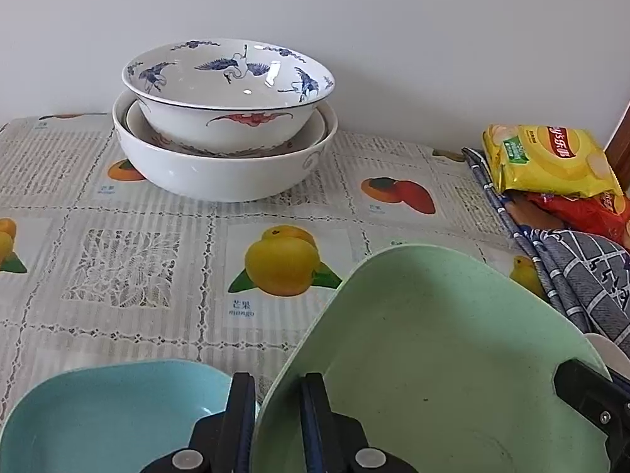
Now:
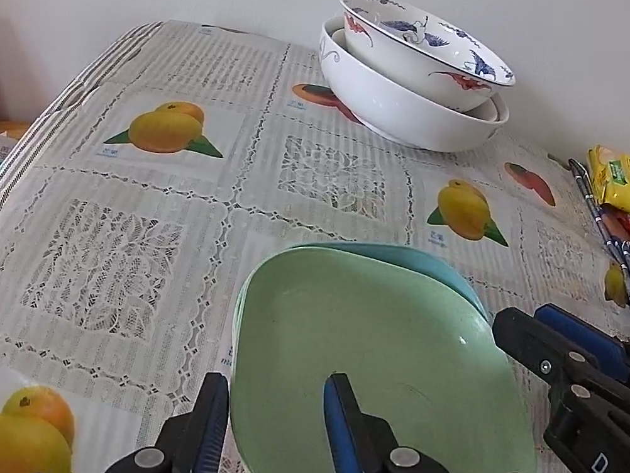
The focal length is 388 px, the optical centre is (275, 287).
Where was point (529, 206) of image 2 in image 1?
[385, 228]
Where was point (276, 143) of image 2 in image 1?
[76, 243]
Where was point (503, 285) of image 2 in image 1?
hidden
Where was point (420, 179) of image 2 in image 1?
[224, 242]
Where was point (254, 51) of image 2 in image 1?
[82, 135]
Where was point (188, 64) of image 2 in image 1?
[17, 170]
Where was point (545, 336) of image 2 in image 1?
moved
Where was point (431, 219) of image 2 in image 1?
[234, 286]
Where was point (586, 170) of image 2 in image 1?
[482, 157]
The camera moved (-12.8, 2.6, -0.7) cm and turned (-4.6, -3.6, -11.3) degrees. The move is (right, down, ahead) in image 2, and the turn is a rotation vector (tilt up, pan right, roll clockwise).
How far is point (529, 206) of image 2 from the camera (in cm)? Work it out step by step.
In image 1: (385, 228)
Lens distortion: too large to triangulate
Depth by eye ≈ 33.0 cm
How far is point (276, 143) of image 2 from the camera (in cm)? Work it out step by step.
In image 1: (76, 243)
Lens distortion: too large to triangulate
Depth by eye ≈ 28.5 cm
